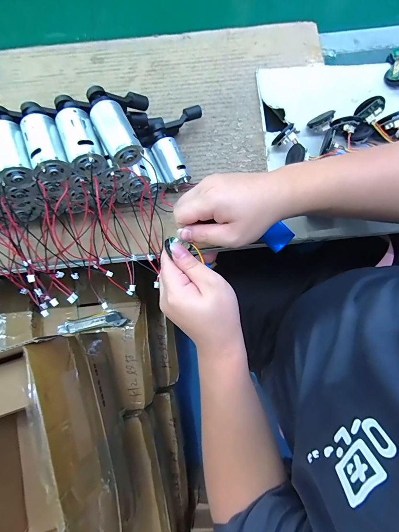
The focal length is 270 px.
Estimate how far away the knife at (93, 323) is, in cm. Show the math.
Opposite edges: (56, 329), (128, 319)
Physical span parallel to the image plane ≈ 16.3 cm
Apparent span = √((128 − 56)² + (329 − 319)²) = 73 px
Depth = focal length × physical span / apparent span = 270 × 16.3 / 73 = 60.3 cm
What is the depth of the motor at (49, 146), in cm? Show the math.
Opposite edges: (29, 101), (56, 181)
Physical span parallel to the image plane ≈ 8.8 cm
Apparent span = √((56 − 29)² + (181 − 101)²) = 84 px
Depth = focal length × physical span / apparent span = 270 × 8.8 / 84 = 28.3 cm
